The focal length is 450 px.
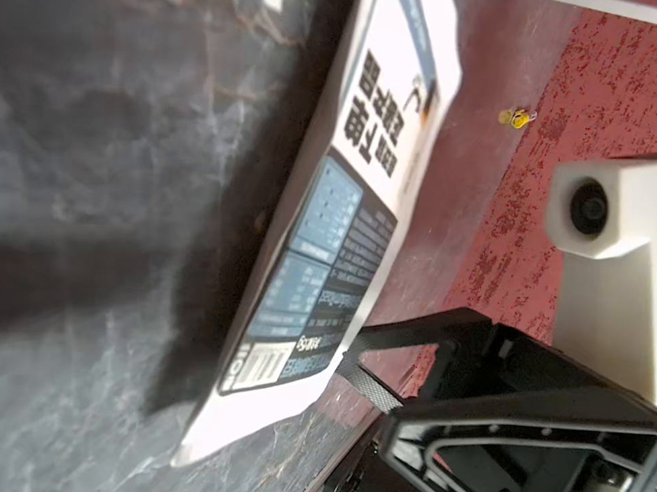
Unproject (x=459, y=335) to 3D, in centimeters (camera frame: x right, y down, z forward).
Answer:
(5.8, 3.9, 21.0)

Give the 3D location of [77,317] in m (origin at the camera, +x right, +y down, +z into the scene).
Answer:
(-0.038, 0.010, 0.065)

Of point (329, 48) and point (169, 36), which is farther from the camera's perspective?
point (329, 48)

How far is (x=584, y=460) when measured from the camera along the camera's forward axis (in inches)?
5.82

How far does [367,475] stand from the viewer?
437 millimetres

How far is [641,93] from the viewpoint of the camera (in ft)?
2.242

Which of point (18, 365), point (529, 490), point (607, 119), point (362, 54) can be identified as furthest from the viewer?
point (607, 119)

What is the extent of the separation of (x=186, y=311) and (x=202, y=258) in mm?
11

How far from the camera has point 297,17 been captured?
0.090 m

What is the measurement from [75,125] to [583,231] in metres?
0.184

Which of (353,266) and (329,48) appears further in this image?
(353,266)

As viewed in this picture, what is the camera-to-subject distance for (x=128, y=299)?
2.92 inches

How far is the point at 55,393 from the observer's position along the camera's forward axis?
0.066 m

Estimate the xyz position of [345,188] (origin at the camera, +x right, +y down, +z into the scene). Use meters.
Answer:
(0.003, -0.012, 0.109)

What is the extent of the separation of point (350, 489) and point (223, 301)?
0.380m

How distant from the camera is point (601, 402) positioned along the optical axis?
0.488 ft

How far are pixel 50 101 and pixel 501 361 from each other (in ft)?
0.705

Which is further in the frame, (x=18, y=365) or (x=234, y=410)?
(x=234, y=410)

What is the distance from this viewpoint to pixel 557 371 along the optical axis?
18.3 centimetres

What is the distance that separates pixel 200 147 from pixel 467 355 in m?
0.173

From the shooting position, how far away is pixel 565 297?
0.210 metres

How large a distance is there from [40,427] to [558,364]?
18.0cm

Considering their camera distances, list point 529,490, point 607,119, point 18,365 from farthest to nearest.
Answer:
point 607,119 > point 529,490 > point 18,365
